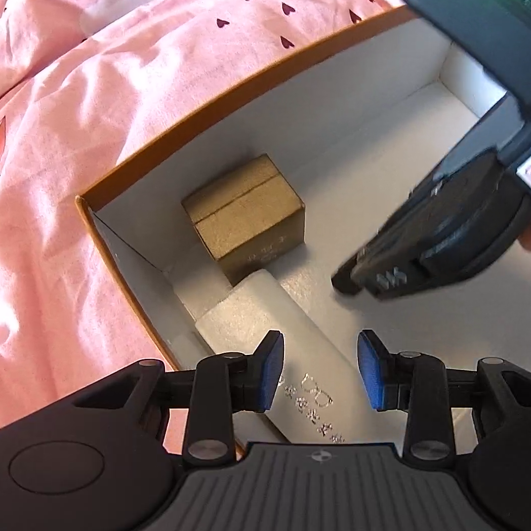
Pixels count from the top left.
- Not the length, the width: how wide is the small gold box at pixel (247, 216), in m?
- My estimate is 0.058 m.
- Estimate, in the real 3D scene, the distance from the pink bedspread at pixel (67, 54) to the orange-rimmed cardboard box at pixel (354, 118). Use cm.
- 33.1 cm or so.
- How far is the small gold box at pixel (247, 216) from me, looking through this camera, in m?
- About 0.205 m.
